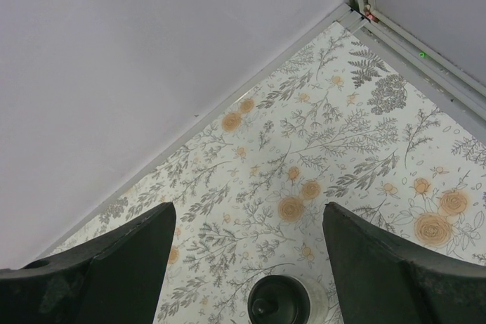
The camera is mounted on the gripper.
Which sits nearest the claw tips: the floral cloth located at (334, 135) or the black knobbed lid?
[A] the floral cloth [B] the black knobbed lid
[B] the black knobbed lid
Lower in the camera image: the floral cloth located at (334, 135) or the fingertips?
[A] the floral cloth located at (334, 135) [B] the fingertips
[B] the fingertips
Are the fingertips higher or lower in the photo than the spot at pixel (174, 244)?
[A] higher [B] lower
[A] higher
